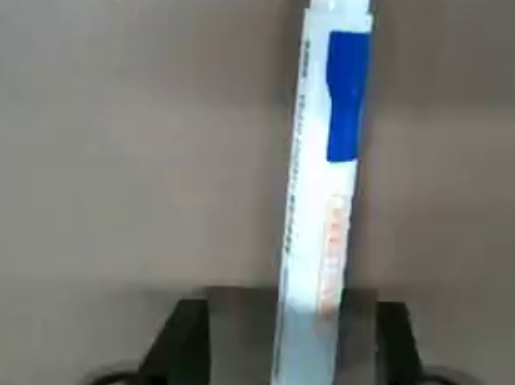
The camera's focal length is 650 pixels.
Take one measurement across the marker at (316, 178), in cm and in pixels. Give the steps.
Real size ≈ 1.5 cm
Endpoints: (288, 175), (353, 182)
Size in the image = √((353 − 288)² + (182 − 175)²) = 65 px
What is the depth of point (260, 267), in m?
0.158
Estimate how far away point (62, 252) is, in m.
0.158
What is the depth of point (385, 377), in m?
0.116
